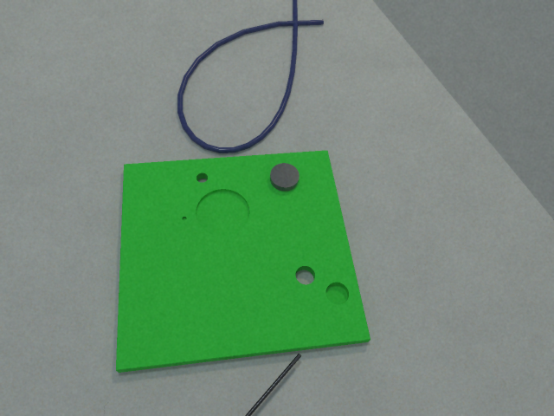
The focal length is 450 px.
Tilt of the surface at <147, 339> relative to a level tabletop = 0°
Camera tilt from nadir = 30°
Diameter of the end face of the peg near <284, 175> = 0.028 metres
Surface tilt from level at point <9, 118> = 0°
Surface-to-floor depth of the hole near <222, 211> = 0.004 metres
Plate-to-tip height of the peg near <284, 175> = 0.007 metres
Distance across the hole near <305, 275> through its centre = 0.017 metres
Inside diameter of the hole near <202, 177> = 0.011 metres
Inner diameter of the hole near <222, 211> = 0.049 metres
